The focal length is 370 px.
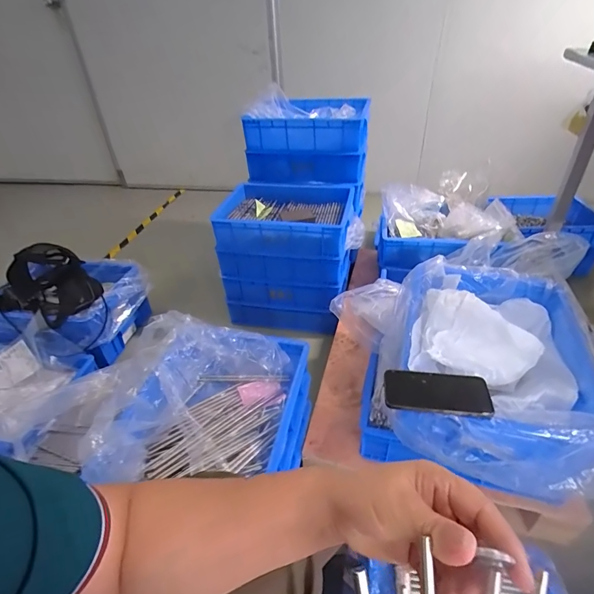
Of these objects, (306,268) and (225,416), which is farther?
(306,268)

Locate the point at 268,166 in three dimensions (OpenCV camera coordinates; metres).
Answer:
(-0.098, -0.453, 1.288)

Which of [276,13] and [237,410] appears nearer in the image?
[237,410]

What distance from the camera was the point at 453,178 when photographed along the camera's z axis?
1254 mm

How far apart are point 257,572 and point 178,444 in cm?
46.3

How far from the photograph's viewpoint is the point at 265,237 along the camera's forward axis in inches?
43.07

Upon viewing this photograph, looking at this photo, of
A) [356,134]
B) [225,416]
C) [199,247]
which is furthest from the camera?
[199,247]

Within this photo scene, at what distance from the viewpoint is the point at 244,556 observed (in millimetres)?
297

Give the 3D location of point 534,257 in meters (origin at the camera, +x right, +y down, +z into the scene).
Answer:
(0.649, -0.107, 1.013)

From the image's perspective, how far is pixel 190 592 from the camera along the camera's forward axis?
0.300m

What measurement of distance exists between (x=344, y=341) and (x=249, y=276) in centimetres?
36.2

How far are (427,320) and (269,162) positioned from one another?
2.709 feet

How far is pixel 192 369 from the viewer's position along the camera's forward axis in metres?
0.742

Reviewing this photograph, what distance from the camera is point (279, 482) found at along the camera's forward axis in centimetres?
31.0

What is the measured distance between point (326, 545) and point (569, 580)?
808 millimetres

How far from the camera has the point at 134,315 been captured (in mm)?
1271

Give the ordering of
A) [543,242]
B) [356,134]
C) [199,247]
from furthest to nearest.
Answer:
[199,247] → [356,134] → [543,242]

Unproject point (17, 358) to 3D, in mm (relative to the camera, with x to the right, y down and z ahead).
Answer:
(-836, 183, 1105)

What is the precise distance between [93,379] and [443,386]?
2.757 ft

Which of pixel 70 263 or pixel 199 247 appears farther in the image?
pixel 199 247

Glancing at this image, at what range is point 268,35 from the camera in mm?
1567

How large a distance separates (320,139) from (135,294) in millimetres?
787

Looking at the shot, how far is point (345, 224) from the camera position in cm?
104.9
